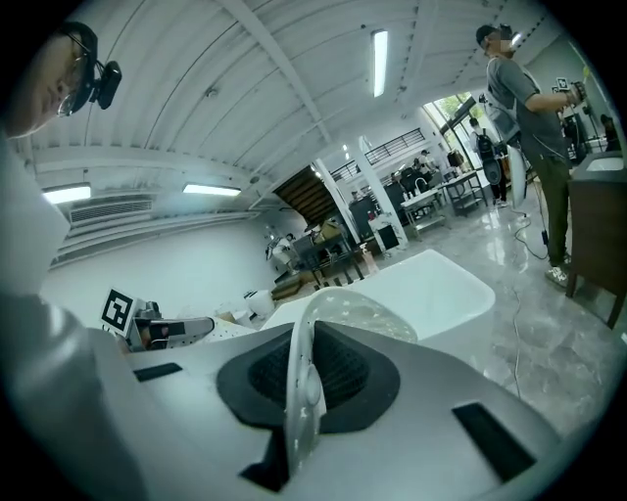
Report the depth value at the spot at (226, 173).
That's 222.5cm.
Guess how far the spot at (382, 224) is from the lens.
Close to 262.2cm.
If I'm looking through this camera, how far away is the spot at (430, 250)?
The camera is 95.7cm from the spot at (430, 250).
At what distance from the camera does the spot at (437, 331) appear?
Around 42.5cm.
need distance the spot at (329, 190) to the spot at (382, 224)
Best guess: 180.7cm.
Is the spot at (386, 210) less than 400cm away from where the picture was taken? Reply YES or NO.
YES
